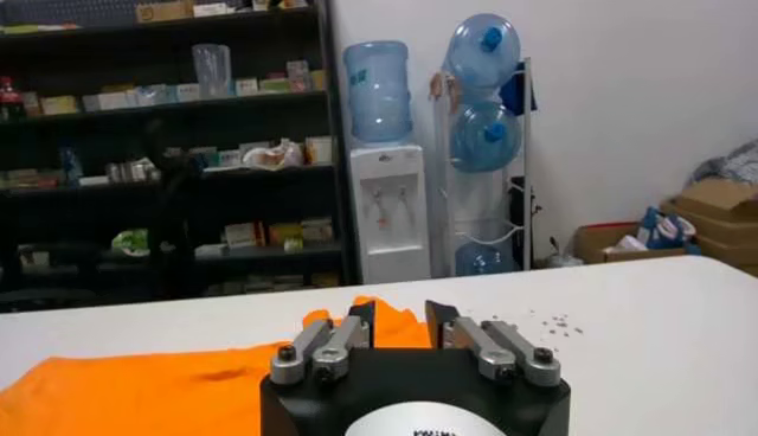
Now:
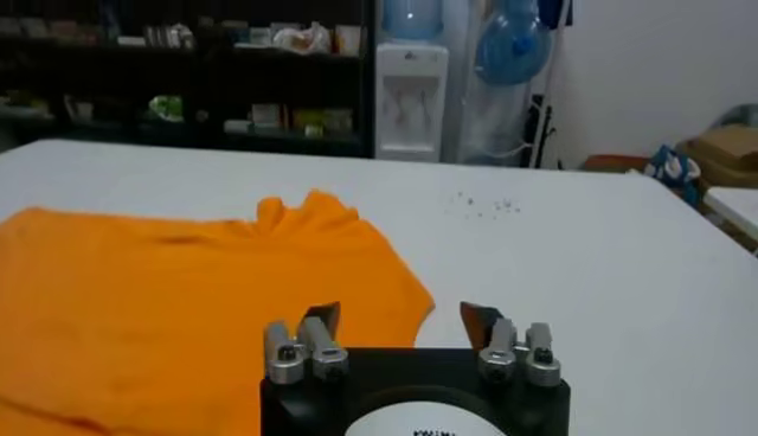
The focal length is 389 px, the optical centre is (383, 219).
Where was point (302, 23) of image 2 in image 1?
[271, 140]
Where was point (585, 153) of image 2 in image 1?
[574, 225]
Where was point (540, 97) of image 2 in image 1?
[521, 179]
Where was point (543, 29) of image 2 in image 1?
[510, 115]
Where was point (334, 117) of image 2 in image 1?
[313, 227]
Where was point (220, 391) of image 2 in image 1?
out of view
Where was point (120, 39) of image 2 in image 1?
[81, 181]
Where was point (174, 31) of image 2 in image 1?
[139, 165]
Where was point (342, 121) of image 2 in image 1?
[322, 229]
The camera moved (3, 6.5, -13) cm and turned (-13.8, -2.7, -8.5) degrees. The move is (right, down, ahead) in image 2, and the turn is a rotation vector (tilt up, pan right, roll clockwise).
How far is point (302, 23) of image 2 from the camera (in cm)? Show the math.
Match in image 1: (271, 140)
Lens distortion: small
With the camera's turn undone = (271, 140) rotated by (13.8, 2.7, 8.5) degrees = (303, 21)
Parallax in y = 21 − 23 = -2 px, too small to triangulate
Estimated depth ≈ 188.1 cm
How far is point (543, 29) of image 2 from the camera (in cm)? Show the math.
Match in image 1: (510, 115)
Lens distortion: small
With the camera's turn undone = (510, 115) rotated by (13.8, 2.7, 8.5) degrees = (567, 28)
Parallax in x = 567 − 543 = 24 px
Pixels from centre = 567 − 383 = 184 px
Depth = (focal length × move right − pixels from centre × move ahead) ÷ parallax = (389 × 3 − 184 × (-13)) ÷ 24 = (1167 − (-2392)) ÷ 24 = 3559 ÷ 24 = 148.3 cm
